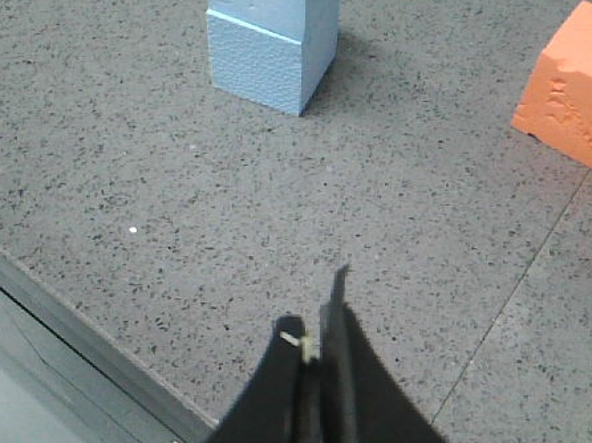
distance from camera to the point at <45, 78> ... 40.7cm
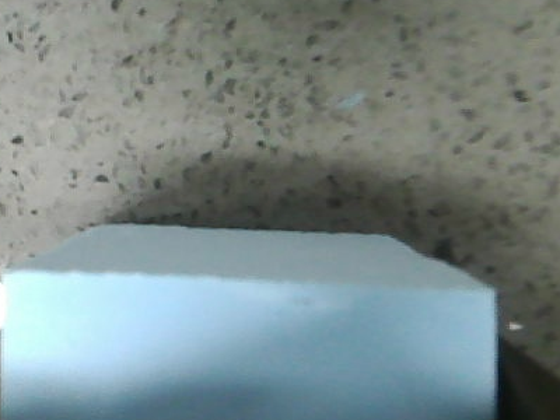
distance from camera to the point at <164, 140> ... 14.2cm
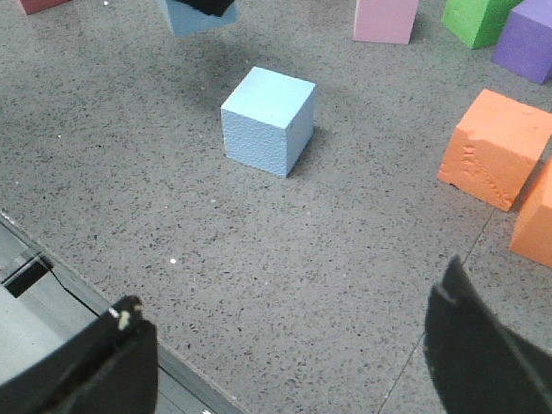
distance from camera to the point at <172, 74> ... 49.5cm
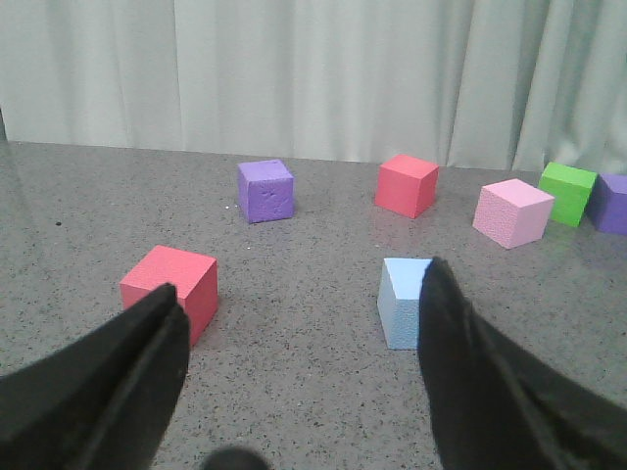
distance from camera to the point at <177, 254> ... 44.1cm
